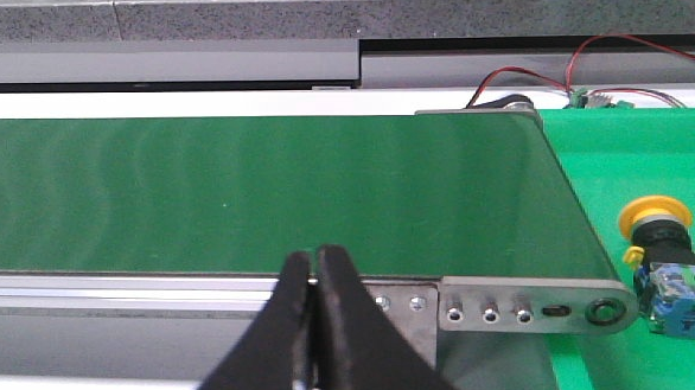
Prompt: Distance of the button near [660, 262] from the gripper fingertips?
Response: About 10.4 inches.

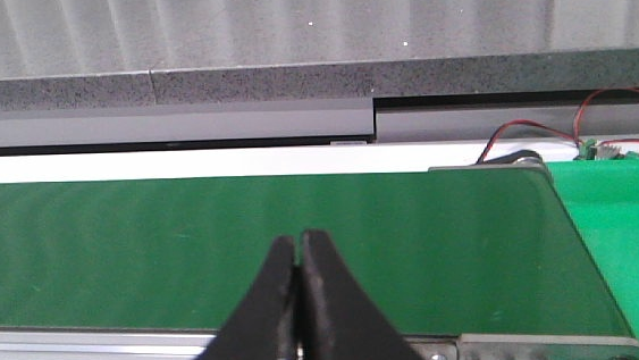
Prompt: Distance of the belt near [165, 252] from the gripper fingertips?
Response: About 9.3 inches.

